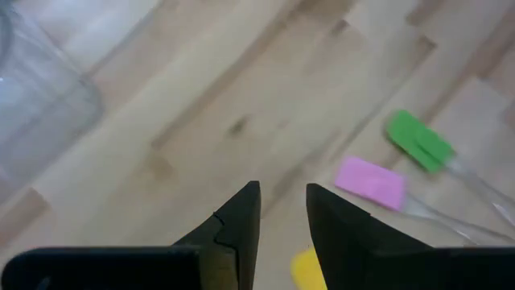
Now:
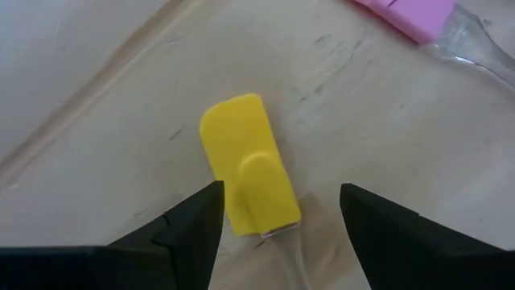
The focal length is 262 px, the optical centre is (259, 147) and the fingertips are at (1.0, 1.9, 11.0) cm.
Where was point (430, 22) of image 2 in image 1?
[392, 202]
